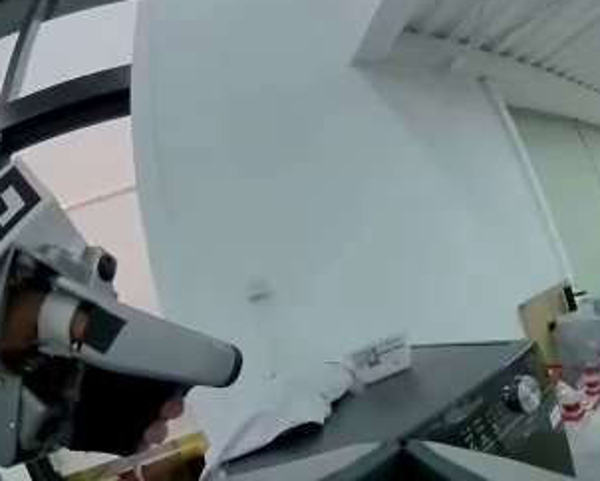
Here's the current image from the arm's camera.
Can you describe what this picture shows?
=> A gripper is on the left near a dark machine with a control panel, with a white cloth and a small white box on top of it and a white wall behind.
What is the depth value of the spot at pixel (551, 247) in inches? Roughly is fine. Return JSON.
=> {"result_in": 62}
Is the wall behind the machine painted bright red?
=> No, the wall behind the machine is white.
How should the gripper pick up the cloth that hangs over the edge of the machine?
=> Pinch a raised fold of the cloth and lift it slowly so it doesn't drag other things along.
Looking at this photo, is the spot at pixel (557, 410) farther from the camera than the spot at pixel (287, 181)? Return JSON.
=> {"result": false}
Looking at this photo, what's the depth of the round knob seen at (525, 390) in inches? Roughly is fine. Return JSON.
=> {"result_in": 13}
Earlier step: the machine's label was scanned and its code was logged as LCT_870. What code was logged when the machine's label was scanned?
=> The logged code was LCT_870.
